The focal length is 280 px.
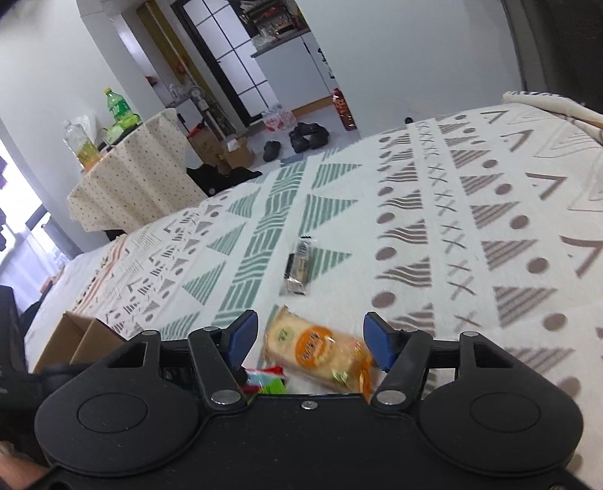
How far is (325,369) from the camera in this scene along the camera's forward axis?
0.544 ft

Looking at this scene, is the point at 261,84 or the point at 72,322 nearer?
the point at 72,322

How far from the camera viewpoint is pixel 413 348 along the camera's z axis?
0.258 ft

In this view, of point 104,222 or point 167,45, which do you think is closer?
point 104,222

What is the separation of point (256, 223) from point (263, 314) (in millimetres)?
171

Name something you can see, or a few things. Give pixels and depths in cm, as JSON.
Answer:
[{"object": "dark-wrapped snack", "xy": [297, 265], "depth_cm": 26.0}, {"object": "orange cracker packet", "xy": [316, 348], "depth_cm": 17.8}]

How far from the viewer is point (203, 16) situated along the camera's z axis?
7.115 ft

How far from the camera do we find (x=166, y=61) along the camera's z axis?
2427 mm

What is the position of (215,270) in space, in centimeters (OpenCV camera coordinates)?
(-12.5, 3.1, 35.9)

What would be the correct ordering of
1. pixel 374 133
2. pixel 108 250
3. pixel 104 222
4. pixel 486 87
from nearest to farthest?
pixel 108 250 < pixel 104 222 < pixel 486 87 < pixel 374 133

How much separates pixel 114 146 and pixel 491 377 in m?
1.004

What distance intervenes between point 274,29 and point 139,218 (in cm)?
231.0

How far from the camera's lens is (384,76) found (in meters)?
1.109

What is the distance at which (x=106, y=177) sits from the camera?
0.729 metres

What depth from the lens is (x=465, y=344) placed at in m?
0.076

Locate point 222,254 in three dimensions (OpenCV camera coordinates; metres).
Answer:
(-0.120, 0.011, 0.379)

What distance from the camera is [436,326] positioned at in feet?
0.553

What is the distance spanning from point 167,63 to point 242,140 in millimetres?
1762
